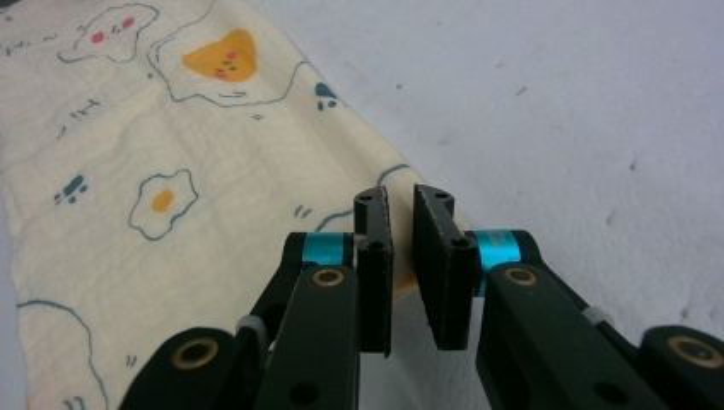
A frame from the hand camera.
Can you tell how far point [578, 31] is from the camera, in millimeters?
135 mm
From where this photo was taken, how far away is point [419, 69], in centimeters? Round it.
15 cm
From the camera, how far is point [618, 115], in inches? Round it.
5 in
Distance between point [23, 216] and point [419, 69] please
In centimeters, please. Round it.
18 cm
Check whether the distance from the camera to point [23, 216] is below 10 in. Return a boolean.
true
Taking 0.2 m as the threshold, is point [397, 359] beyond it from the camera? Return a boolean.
false
